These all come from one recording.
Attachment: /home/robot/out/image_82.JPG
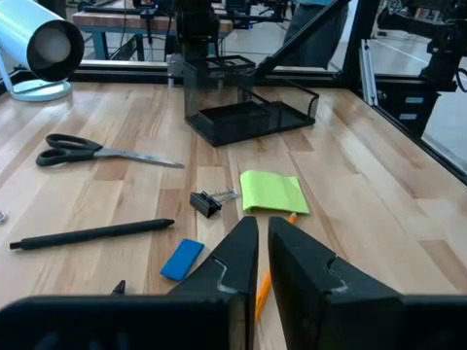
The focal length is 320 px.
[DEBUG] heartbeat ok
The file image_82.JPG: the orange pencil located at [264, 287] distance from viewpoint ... 0.263 meters.
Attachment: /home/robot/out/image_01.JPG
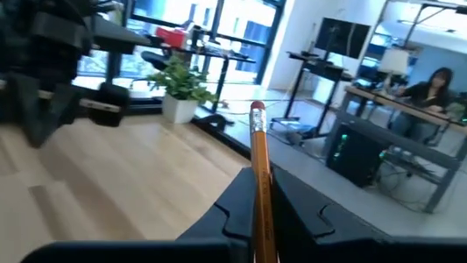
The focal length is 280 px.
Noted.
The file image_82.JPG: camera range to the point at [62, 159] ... 0.404 meters.
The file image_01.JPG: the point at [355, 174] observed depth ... 3.009 meters.
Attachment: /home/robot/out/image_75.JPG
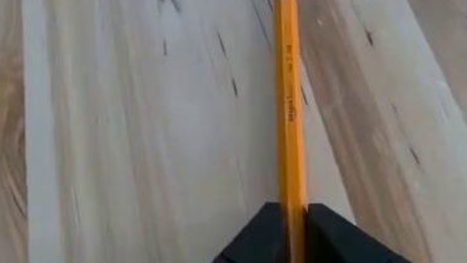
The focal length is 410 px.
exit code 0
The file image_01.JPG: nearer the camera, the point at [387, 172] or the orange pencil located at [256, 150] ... The orange pencil located at [256, 150].
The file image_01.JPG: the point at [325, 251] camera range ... 0.052 meters.
